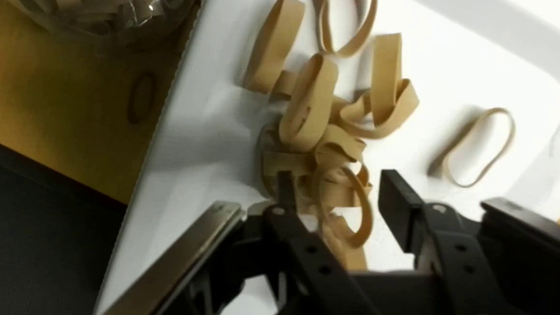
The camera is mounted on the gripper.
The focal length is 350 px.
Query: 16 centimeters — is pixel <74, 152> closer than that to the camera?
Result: no
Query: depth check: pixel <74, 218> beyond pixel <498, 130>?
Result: yes
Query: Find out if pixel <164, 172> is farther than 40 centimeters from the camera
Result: no
